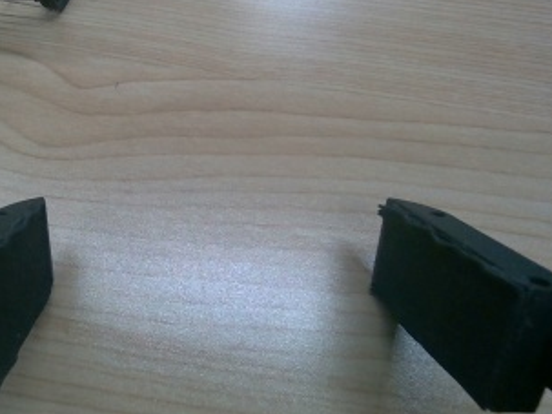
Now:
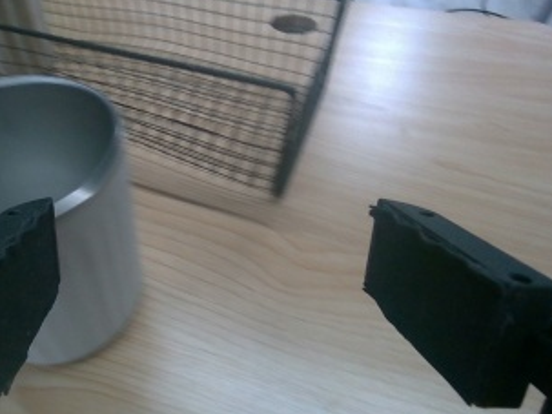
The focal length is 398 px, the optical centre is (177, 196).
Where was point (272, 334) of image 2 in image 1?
hidden
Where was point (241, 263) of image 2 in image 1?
out of view
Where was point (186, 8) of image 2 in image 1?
out of view
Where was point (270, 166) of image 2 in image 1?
out of view
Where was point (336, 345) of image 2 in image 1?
[117, 230]
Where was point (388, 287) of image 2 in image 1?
on the gripper
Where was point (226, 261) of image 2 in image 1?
out of view
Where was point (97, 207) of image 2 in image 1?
out of view
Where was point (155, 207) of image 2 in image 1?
out of view
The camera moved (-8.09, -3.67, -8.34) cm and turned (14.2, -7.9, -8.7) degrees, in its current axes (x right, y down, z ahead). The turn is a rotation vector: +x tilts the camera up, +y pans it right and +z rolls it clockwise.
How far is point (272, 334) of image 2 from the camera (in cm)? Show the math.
In image 1: hidden, so can't triangulate
Depth ≈ 19.3 cm
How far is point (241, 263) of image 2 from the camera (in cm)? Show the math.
In image 1: out of view, so can't triangulate
Depth ≈ 22.1 cm
